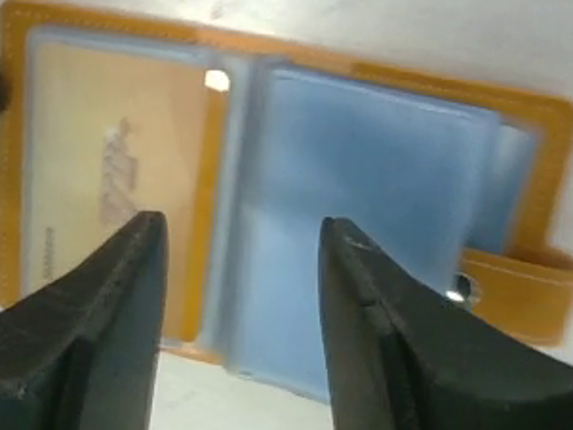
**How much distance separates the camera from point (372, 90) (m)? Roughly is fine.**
Roughly 0.19 m

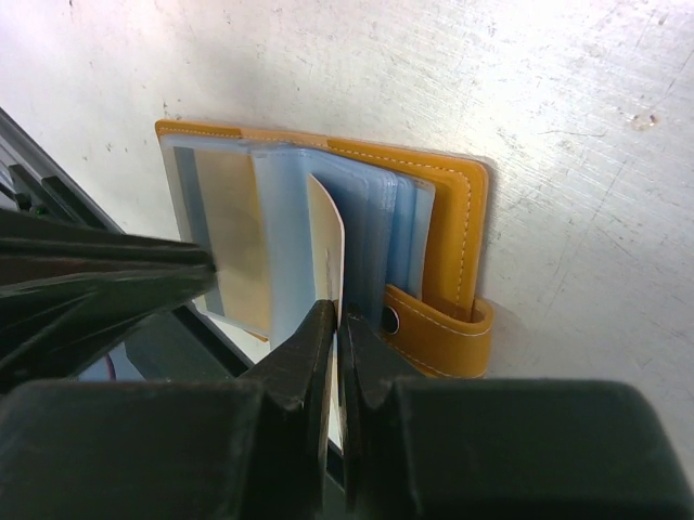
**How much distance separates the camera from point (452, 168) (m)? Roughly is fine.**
Roughly 0.12 m

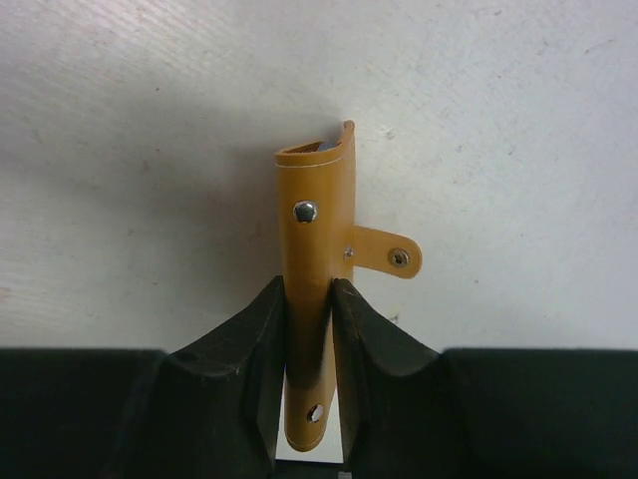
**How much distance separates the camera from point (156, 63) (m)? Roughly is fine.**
Roughly 0.14 m

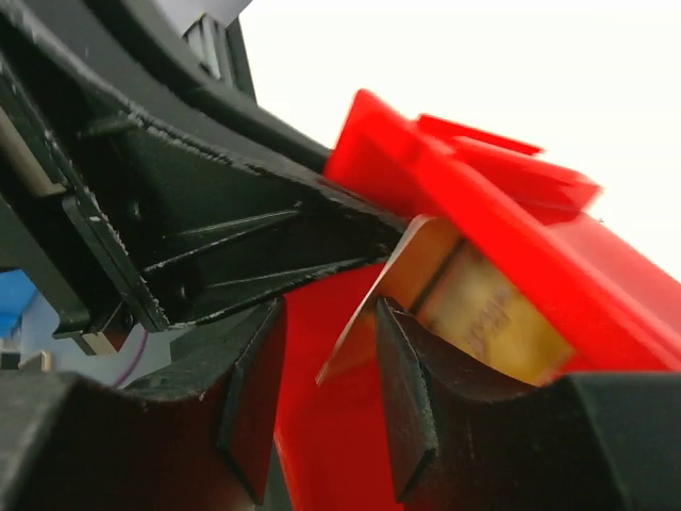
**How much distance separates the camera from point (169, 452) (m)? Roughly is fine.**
Roughly 0.05 m

